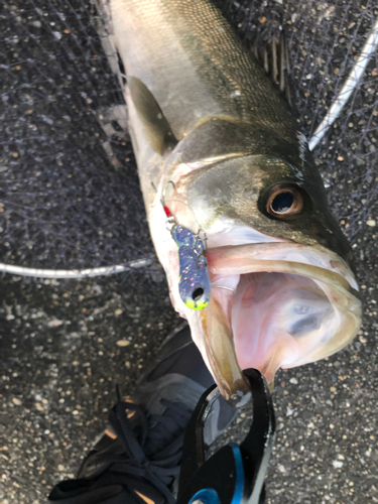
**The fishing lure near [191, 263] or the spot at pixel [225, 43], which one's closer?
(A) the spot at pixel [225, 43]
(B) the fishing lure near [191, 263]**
B

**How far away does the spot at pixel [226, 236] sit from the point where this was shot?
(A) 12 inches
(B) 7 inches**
A

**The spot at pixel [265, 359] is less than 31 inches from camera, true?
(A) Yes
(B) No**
A

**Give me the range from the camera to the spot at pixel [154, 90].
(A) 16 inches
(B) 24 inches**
A

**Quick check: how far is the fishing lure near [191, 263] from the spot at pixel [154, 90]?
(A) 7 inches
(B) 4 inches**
A

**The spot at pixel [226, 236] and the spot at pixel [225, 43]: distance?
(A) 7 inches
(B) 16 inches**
A

